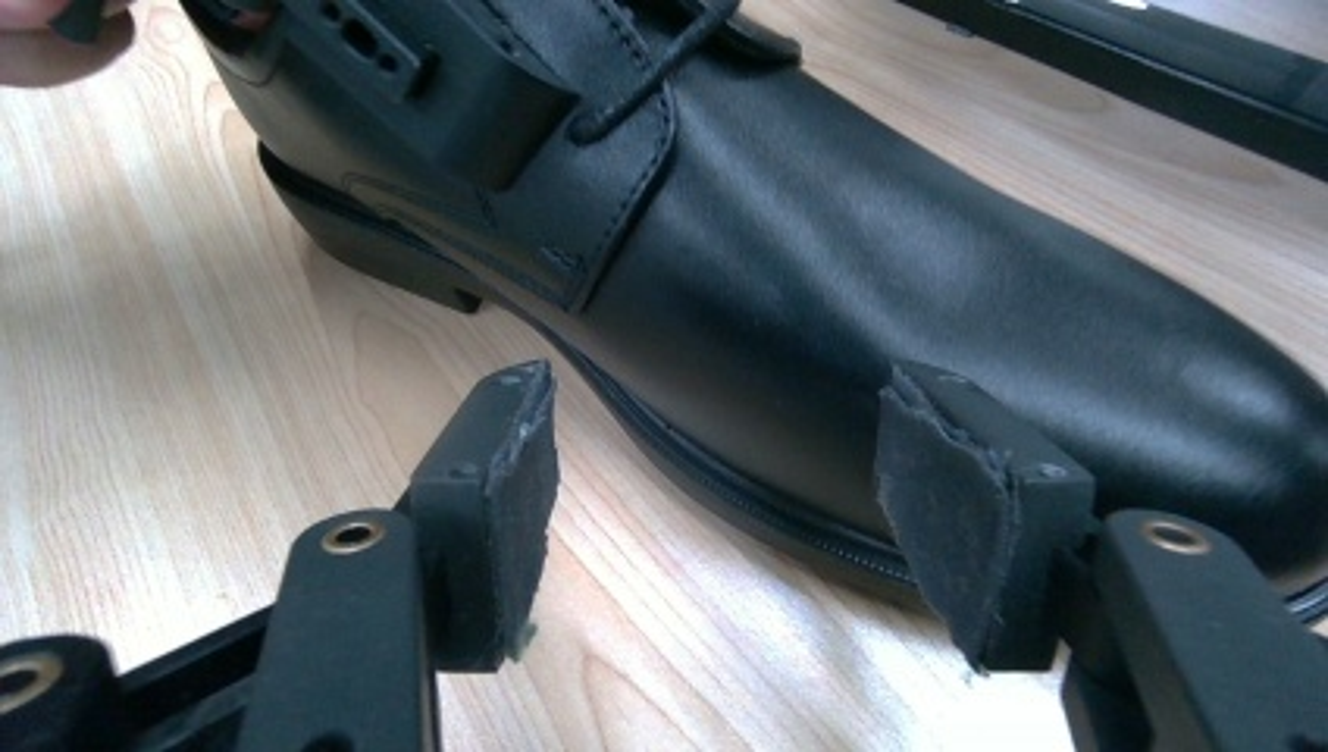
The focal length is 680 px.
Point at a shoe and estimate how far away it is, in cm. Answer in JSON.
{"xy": [577, 161], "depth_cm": 12.1}
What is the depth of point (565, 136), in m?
0.119
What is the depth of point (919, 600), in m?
0.137
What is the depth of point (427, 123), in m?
0.110
